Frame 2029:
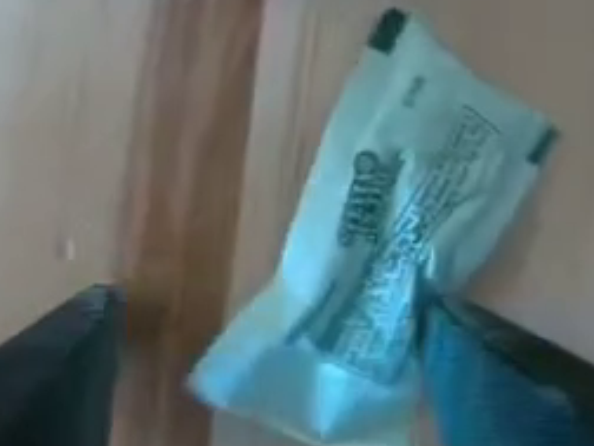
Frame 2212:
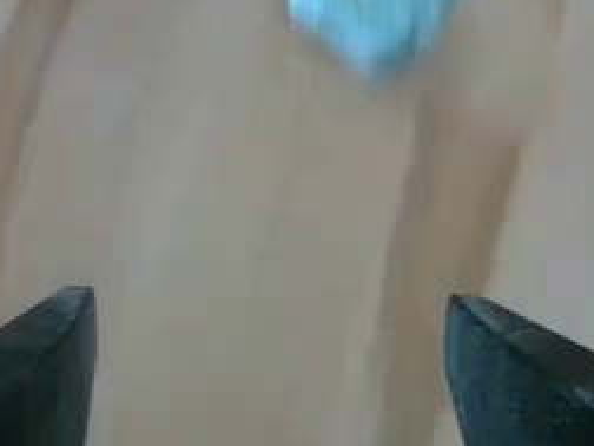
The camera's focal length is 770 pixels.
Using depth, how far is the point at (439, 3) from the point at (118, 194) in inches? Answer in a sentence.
The point at (118, 194) lies at a distance from the point at (439, 3) of about 3.8 inches.
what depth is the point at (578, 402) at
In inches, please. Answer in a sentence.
The distance between the lens and the point at (578, 402) is 3.2 inches.
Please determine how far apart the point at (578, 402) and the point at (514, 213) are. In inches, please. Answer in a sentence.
The distance separating the point at (578, 402) and the point at (514, 213) is roughly 4.6 inches.
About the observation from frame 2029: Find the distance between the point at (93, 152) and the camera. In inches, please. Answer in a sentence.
The depth of the point at (93, 152) is 4.0 inches.
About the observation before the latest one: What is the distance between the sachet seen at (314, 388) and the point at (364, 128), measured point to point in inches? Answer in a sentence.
The straight-line distance between the sachet seen at (314, 388) and the point at (364, 128) is 1.4 inches.
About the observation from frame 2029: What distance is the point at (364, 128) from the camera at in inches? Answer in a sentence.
The camera sees the point at (364, 128) at a depth of 4.2 inches.
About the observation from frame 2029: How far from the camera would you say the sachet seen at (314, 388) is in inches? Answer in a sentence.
Measured from the camera, the sachet seen at (314, 388) is 4.2 inches away.
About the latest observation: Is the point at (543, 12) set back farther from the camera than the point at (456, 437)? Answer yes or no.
Yes.
